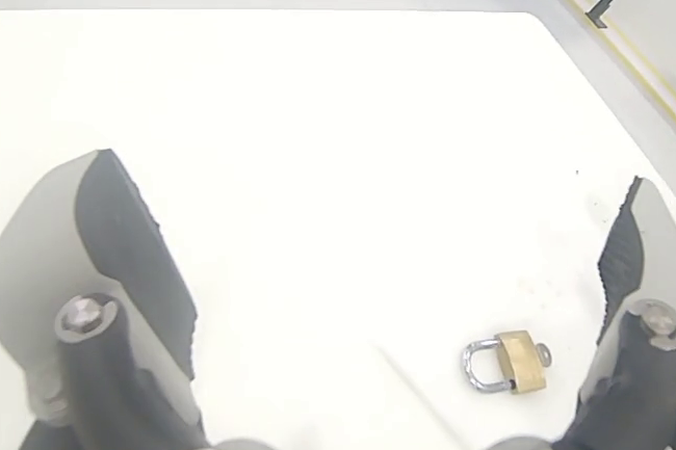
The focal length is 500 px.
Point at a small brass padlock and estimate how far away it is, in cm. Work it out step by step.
Location: (521, 360)
Opposite edges: (507, 332), (507, 390)
Apparent span = 390 − 332 = 58 px
Actual span ≈ 4.4 cm
Depth = focal length × actual span / apparent span = 500 × 4.4 / 58 = 37.9 cm
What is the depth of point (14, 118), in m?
0.30
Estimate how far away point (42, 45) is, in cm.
33.8
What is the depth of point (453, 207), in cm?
46.0
